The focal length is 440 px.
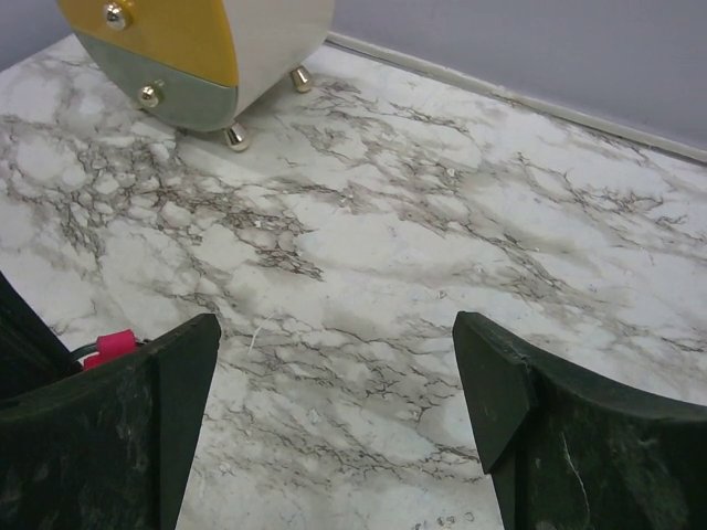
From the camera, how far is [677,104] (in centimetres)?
46.9

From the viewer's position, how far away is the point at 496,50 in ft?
1.74

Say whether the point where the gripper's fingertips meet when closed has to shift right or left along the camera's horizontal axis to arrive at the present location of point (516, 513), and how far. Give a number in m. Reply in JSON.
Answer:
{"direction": "right", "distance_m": 0.043}

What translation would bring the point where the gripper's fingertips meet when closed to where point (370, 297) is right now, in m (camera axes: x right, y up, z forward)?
(0.020, -0.008, 0.222)

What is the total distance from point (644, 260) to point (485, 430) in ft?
1.17

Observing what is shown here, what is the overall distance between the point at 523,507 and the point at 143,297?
356 millimetres

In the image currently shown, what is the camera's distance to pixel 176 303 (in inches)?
14.51

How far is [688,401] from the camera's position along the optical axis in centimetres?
31.8

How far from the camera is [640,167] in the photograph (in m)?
0.46

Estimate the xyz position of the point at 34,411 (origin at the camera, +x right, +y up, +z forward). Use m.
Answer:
(-0.051, -0.023, 0.068)

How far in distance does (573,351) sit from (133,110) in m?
0.54

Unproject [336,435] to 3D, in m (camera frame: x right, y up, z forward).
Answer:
(-0.014, -0.119, 0.307)

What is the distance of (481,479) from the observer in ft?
0.95

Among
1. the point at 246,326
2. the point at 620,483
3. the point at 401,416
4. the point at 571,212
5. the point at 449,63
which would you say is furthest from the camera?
the point at 449,63

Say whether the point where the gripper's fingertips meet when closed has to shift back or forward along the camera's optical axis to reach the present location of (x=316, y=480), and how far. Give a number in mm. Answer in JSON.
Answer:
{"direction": "forward", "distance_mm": 141}

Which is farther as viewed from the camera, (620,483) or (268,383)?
(268,383)

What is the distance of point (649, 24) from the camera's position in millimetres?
433

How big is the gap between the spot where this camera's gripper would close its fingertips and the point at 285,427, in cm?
19.2

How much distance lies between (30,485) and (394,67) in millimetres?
595

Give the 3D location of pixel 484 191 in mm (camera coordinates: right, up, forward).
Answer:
(131, 77, 440)

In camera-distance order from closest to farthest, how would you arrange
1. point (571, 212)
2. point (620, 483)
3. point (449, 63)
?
point (620, 483) < point (571, 212) < point (449, 63)

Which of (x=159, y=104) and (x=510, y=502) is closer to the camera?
(x=510, y=502)

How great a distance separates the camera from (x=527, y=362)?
96 millimetres

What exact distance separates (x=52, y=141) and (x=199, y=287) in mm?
288

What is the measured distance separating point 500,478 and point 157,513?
0.272 ft

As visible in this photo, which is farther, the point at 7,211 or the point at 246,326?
the point at 7,211

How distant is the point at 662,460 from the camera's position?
5.3 cm
